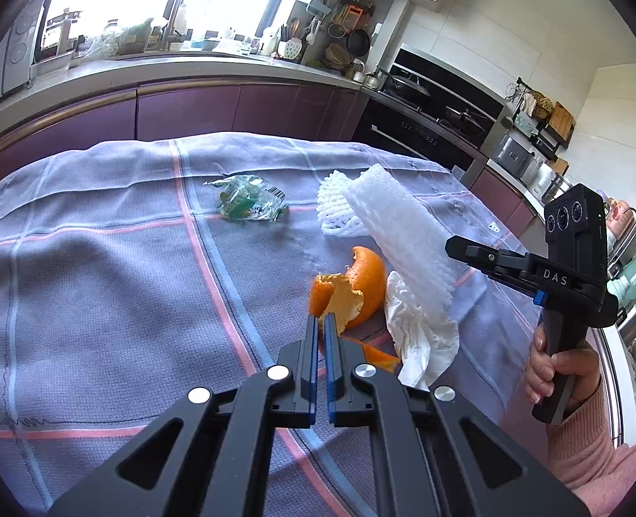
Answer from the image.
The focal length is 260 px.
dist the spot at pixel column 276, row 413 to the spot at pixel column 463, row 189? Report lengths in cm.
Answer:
around 67.5 cm
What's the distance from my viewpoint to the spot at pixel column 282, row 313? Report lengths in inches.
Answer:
around 6.6 in
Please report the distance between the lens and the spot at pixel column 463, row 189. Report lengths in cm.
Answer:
around 56.9 cm
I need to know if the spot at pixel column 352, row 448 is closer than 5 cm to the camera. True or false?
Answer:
false
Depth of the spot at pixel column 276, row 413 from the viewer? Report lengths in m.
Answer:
around 0.065 m
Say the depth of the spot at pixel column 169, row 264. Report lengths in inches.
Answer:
around 6.2 in
